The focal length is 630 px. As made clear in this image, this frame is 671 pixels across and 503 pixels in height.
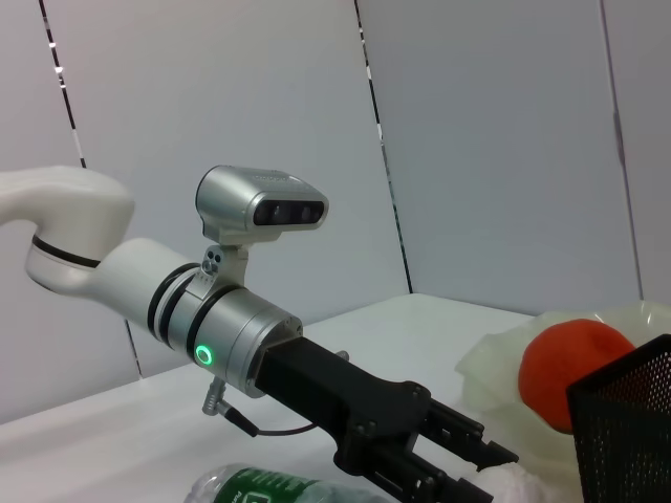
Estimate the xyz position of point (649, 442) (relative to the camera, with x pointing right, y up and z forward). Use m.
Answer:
(0.114, -0.070, 0.237)

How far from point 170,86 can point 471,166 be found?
1.267 ft

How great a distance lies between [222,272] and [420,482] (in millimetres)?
181

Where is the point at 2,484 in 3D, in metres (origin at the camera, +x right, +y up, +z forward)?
(-0.302, -0.206, 0.569)

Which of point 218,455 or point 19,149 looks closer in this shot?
point 218,455

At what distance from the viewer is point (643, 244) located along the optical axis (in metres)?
0.575

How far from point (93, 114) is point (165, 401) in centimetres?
35.4

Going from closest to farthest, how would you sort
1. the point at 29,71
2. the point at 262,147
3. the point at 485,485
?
1. the point at 485,485
2. the point at 29,71
3. the point at 262,147

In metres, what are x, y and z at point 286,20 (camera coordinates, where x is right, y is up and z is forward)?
(-0.074, 0.309, 0.846)

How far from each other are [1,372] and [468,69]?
643mm

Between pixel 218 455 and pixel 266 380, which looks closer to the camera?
pixel 266 380

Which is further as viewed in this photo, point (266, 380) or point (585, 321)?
point (585, 321)

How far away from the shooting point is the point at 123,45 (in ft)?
2.549

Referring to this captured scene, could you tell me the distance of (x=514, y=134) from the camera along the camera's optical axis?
0.680 m

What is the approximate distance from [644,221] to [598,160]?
70 mm

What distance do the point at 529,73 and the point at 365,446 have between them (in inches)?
17.90

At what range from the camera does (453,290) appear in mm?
864

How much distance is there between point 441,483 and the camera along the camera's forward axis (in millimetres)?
309

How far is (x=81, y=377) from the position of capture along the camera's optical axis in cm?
78.9

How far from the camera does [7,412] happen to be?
2.479 feet

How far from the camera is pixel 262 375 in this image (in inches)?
15.12

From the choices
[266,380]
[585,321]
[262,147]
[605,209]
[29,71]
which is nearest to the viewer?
[266,380]

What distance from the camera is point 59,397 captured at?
778 mm
